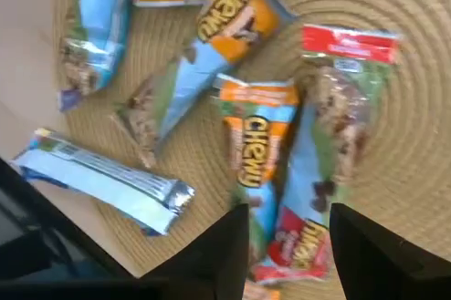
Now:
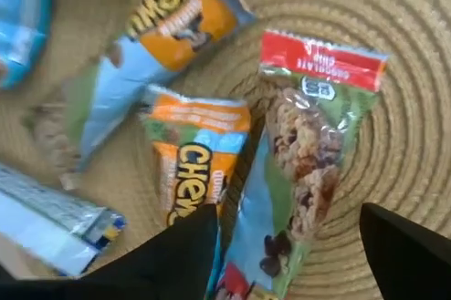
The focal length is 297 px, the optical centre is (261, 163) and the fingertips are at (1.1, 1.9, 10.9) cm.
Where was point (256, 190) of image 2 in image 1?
[303, 149]
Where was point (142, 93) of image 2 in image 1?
[212, 81]
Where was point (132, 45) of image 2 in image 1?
[204, 45]
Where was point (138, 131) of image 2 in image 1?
[206, 112]
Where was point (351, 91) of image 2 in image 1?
[372, 65]
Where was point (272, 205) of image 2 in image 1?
[318, 158]
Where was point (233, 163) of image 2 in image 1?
[286, 129]
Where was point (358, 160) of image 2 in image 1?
[381, 119]
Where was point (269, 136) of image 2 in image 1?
[312, 105]
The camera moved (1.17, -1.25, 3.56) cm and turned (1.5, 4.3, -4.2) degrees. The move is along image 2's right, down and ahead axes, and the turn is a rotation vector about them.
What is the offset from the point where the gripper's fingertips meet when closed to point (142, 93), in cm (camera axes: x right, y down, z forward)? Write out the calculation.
Same point in image 1: (212, 81)
Lens distortion: small
With the camera's turn undone = (212, 81) rotated by (-1.5, -4.3, 4.2) degrees = (195, 84)
Shift in x = 195 - 142 = 53 px
Pixels from centre = 195 - 261 = -66 px
Depth = (focal length × move right - pixels from centre × move ahead) / shift = (297 × 1.17 - (-66) × 3.56) / 53 = (347.49 - (-234.96)) / 53 = 582.45 / 53 = 11.0 cm
Right of the camera = (x - centre x) × depth / focal length = (142 - 261) × 11.0 / 297 = -4.4 cm
Down from the camera = (y - centre y) × depth / focal length = (93 - 163) × 11.0 / 297 = -2.6 cm
From the fingertips = (right, down, depth) - fingertips = (-4.4, -2.6, 11.0) - (1.1, 1.9, 10.9) = (-5.5, -4.5, 0.1) cm
Between the fingers? no
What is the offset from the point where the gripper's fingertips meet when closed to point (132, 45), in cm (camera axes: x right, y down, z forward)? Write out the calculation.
Same point in image 1: (204, 45)
Lens distortion: small
With the camera's turn undone = (204, 45) rotated by (-1.5, -4.3, 4.2) degrees = (190, 47)
Shift in x = 190 - 132 = 58 px
Pixels from centre = 190 - 261 = -71 px
Depth = (focal length × move right - pixels from centre × move ahead) / shift = (297 × 1.17 - (-71) × 3.56) / 58 = (347.49 - (-252.76)) / 58 = 600.25 / 58 = 10.3 cm
Right of the camera = (x - centre x) × depth / focal length = (132 - 261) × 10.3 / 297 = -4.5 cm
Down from the camera = (y - centre y) × depth / focal length = (45 - 163) × 10.3 / 297 = -4.1 cm
From the fingertips = (right, down, depth) - fingertips = (-4.5, -4.1, 10.3) - (1.1, 1.9, 10.9) = (-5.6, -6.0, -0.6) cm
Between the fingers? no
